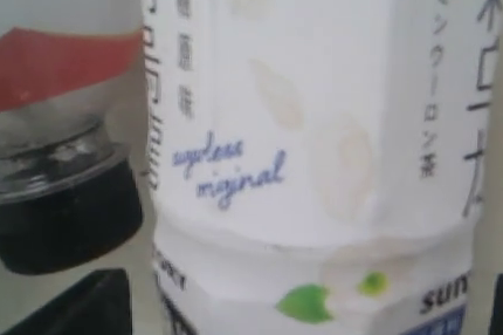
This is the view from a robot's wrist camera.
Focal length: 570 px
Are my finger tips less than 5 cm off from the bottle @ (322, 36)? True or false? false
